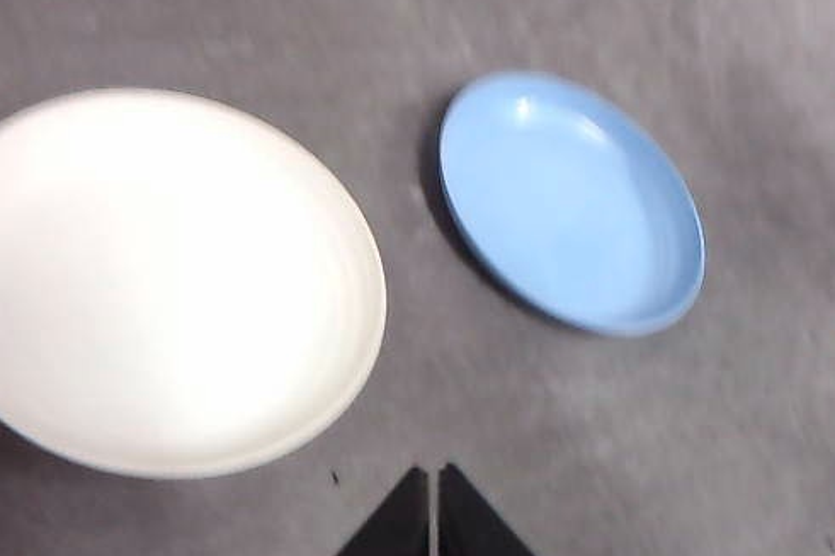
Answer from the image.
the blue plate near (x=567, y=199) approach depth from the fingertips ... 16.2 in.
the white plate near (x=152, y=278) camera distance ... 14.6 in.
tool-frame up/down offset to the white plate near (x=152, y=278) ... Down by 1.9 in.
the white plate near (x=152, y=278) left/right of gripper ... Left.
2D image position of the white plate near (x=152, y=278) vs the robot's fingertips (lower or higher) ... Higher.
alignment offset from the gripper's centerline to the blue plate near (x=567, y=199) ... Right by 3.5 in, down by 1.8 in.
